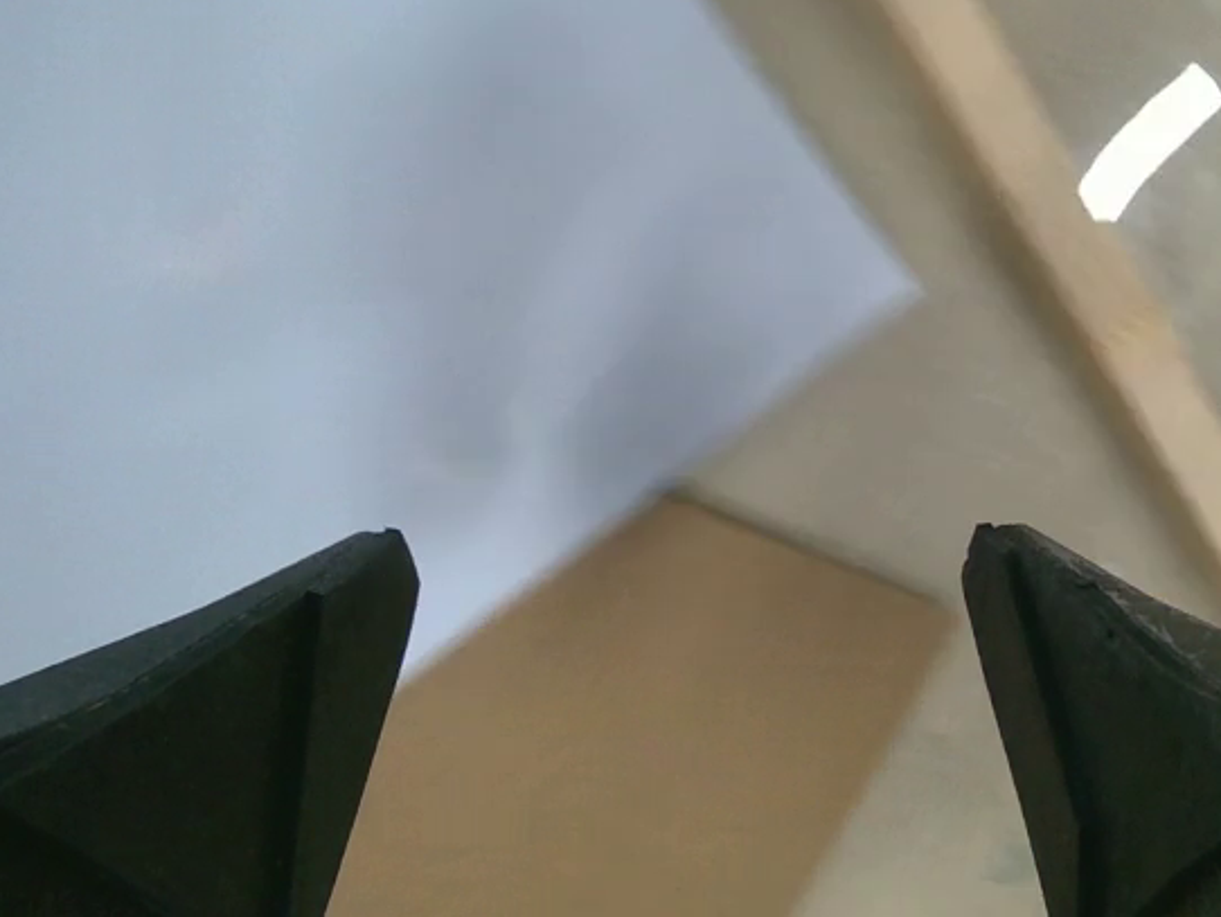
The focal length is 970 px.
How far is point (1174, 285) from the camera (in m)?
0.22
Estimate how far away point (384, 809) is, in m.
0.23
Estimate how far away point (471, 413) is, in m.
0.21
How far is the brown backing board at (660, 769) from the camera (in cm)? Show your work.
Real size ≈ 10.9 cm
Edges: (423, 673), (833, 839)
Size in the image = √((833 - 423)² + (839 - 673)²) = 442 px
Depth = focal length · real size / size in the image = 970 · 10.9 / 442 = 23.9 cm
